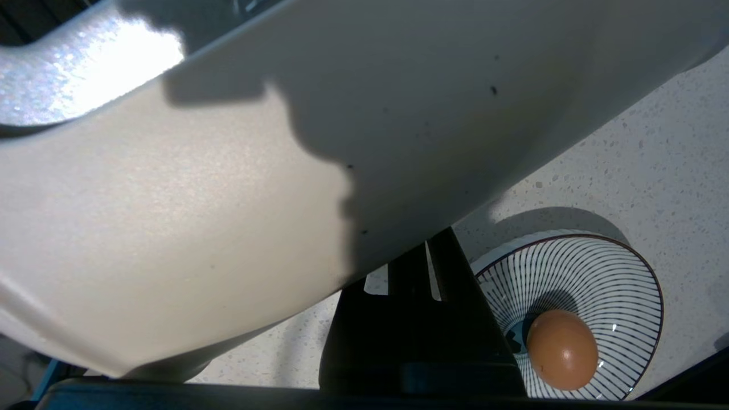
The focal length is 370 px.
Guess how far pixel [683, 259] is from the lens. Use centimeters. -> 29.1 centimetres
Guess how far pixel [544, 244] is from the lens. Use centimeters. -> 22.7 centimetres
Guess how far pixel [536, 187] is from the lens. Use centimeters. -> 23.9 centimetres
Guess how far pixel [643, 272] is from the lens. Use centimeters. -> 24.4 centimetres
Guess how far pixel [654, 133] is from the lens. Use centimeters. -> 24.6 centimetres
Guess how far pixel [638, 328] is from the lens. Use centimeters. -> 27.2 centimetres
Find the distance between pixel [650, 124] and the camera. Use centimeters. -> 24.3 centimetres
